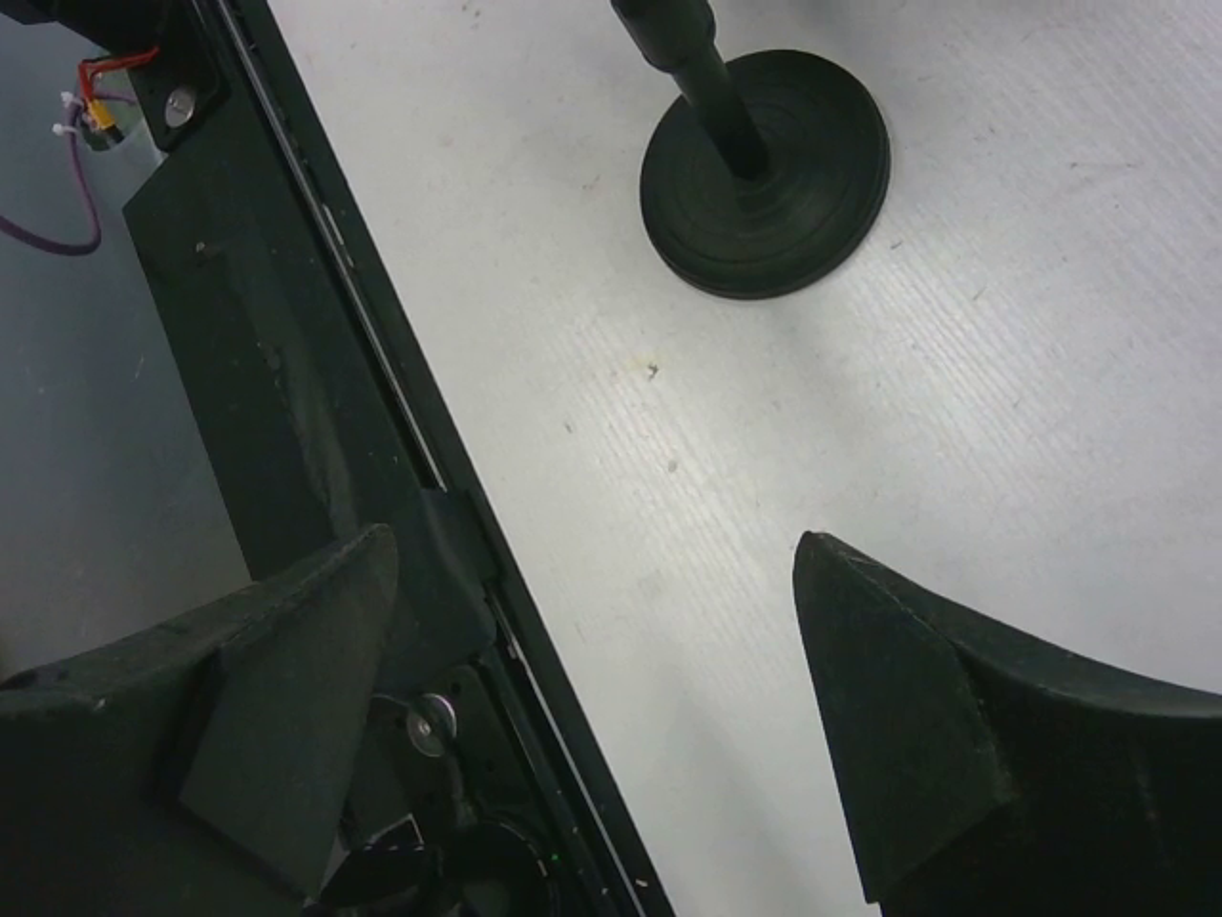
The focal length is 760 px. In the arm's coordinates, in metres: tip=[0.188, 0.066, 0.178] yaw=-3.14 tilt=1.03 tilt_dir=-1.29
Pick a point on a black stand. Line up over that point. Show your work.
Black stand: at (766, 170)
Where the gripper would land: (782, 543)
Gap right in the image ≈ -0.001 m
Gap up in the image ≈ 0.158 m
Image right, in the arm's axes = (cos(yaw), sin(yaw)) = (cos(-3.14), sin(-3.14)) = (-1.000, -0.002)
Image up, in the arm's axes = (-sin(yaw), cos(yaw)) = (0.002, -1.000)
Move = gap right × image right + gap up × image up = -0.001 × (-1.000, -0.002) + 0.158 × (0.002, -1.000) = (0.001, -0.158) m
New position = tip + move = (0.188, 0.066) + (0.001, -0.158) = (0.189, -0.092) m
Length of the move = √(0.001² + (-0.158)²) = 0.158 m
Lined up before moving (within 0.02 m)? 0.158 ≥ 0.02, so no
